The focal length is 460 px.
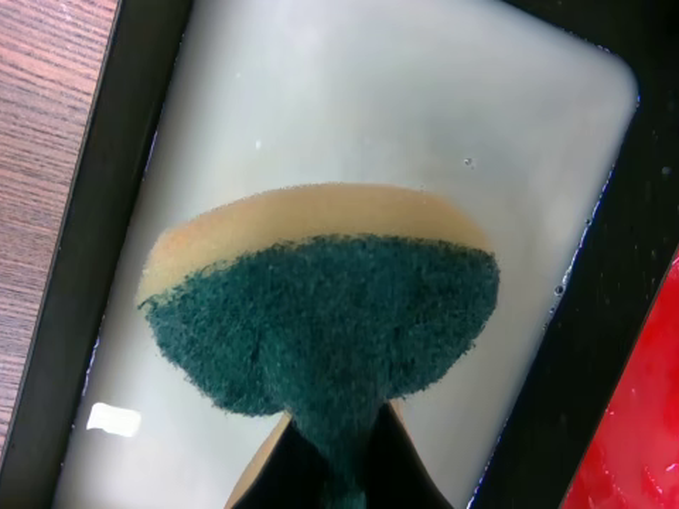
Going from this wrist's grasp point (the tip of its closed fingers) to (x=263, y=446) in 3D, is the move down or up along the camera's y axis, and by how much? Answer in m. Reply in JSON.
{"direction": "down", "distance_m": 0.043}

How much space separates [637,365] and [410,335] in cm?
18.4

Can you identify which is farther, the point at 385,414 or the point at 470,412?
the point at 470,412

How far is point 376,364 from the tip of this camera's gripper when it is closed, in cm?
2.7

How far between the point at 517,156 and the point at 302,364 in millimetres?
142

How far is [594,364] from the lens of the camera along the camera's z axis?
167mm

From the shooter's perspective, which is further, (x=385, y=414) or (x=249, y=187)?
(x=249, y=187)

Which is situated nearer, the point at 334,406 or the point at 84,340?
the point at 334,406

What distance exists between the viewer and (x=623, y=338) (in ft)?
0.523

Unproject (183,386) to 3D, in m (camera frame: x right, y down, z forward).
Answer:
(-0.061, 0.052, 0.180)

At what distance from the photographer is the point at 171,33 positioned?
15.0 cm

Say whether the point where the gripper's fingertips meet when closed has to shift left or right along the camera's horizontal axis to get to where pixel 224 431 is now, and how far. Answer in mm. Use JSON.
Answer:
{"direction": "left", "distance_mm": 47}

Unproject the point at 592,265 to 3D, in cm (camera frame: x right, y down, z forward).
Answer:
(10.0, 0.4, 18.0)

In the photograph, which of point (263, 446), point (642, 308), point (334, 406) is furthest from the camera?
point (263, 446)

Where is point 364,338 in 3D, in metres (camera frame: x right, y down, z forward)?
(0.004, 0.013, 0.073)

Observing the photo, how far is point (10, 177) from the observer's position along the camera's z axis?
0.162 metres

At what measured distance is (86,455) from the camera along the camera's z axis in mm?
180

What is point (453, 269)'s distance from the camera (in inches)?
2.98

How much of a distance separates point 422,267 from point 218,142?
0.379ft

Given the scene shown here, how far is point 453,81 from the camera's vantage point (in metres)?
0.171

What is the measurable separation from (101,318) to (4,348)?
0.039m

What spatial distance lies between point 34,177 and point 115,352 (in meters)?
0.069

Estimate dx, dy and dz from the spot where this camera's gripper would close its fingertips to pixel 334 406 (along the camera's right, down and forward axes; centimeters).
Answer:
(-0.1, -1.0, -2.3)

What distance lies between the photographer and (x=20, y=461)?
145 millimetres

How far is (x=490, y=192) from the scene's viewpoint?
7.10 inches

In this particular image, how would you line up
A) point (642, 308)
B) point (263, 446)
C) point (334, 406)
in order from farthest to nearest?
point (263, 446)
point (642, 308)
point (334, 406)

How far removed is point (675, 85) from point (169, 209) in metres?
0.189
